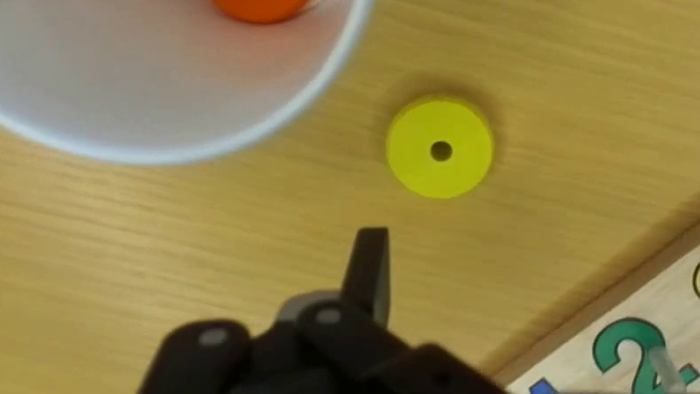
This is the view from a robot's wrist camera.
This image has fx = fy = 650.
Viewing this photo on a small screen that starts at the top and scrolls down, which of the yellow disc or the white cup comes into view first? Answer: The white cup
Rejecting the object shown higher in the frame, which of the yellow disc or the white cup would be chosen? Answer: The yellow disc
To push the yellow disc toward the white cup, should I put my hand on the left or right side of the yellow disc, as seen from the camera? Answer: Right
If this photo were cut into a left photo and a right photo, which one, left or right, would the white cup mostly fit into? Answer: Left
To touch the white cup, would the camera have to travel farther than the yellow disc is from it? Answer: No
